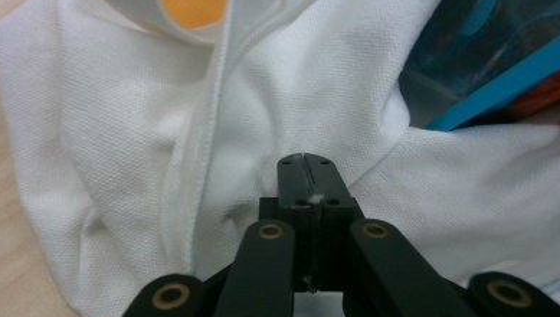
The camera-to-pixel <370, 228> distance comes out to 0.067 meters.
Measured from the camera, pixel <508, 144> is 0.094 meters away.
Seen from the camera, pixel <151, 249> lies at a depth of 0.086 meters.
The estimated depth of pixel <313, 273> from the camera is 0.072 meters.
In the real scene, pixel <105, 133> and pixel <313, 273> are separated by 0.076 meters, point to point.
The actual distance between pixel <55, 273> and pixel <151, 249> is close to 0.034 meters.
